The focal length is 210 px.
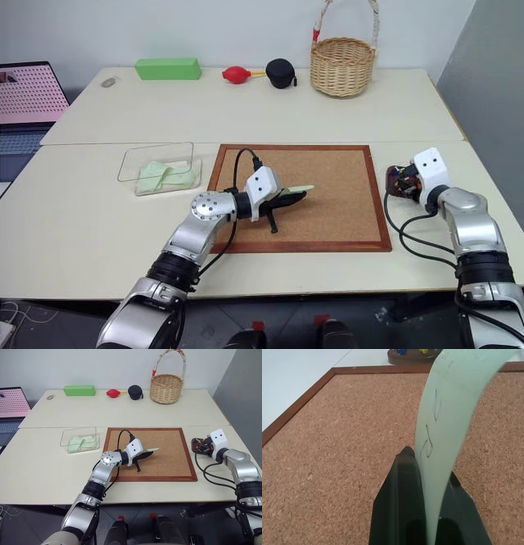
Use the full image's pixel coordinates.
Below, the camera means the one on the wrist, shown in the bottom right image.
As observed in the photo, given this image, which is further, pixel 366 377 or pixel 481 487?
pixel 366 377

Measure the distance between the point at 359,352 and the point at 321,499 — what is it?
0.282m

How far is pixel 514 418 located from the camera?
0.516 ft

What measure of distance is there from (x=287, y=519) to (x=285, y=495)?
0.022 metres

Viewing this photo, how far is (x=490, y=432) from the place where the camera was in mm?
153

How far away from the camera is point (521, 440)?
0.142 m

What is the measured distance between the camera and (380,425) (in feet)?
0.618

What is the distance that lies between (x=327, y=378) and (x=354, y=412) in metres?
0.107

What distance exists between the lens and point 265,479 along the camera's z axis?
0.173 metres

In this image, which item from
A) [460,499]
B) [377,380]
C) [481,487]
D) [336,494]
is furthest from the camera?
[377,380]

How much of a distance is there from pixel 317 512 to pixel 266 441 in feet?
0.380

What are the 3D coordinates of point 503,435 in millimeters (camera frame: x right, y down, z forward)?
(82, -9, 149)

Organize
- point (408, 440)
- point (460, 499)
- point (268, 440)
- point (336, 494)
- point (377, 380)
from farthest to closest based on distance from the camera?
1. point (377, 380)
2. point (268, 440)
3. point (408, 440)
4. point (336, 494)
5. point (460, 499)

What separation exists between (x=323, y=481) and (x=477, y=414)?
0.447 feet

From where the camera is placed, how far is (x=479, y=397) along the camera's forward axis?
61 mm

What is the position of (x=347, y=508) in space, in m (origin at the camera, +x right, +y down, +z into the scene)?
(-0.030, 0.040, 0.137)

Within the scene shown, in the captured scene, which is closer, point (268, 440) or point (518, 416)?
point (518, 416)

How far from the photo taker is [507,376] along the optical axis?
19.7 cm

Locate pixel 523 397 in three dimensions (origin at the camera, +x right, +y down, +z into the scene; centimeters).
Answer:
(11.4, -4.3, 17.1)

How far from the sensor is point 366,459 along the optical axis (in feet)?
0.535

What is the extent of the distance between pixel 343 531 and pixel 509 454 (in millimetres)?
119

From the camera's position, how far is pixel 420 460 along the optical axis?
82mm

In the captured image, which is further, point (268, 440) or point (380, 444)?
point (268, 440)
